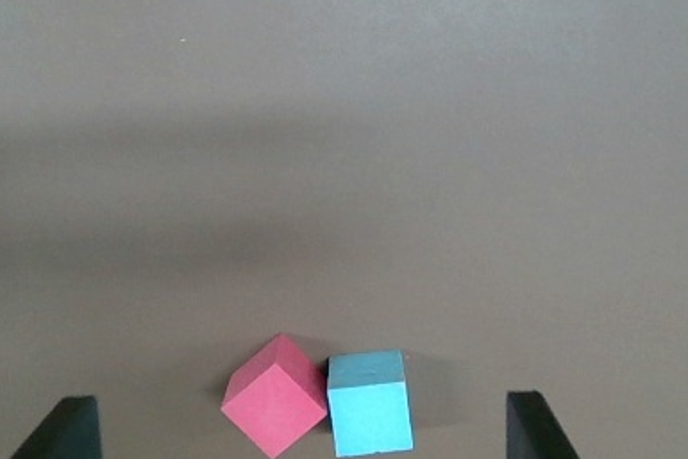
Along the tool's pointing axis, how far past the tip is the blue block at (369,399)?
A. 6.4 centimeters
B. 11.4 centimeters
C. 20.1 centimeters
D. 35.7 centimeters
D.

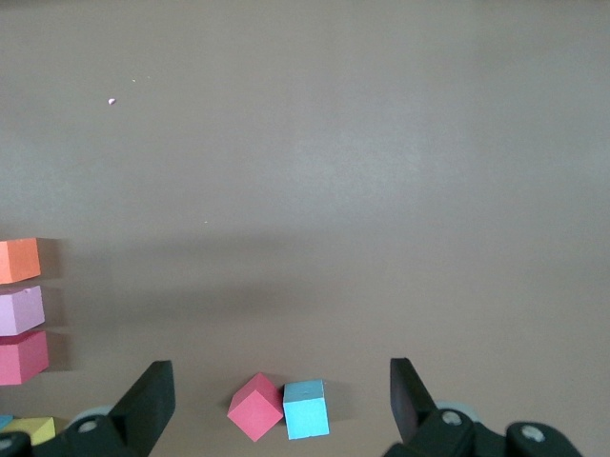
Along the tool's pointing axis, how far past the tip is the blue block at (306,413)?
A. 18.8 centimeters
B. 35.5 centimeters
B.

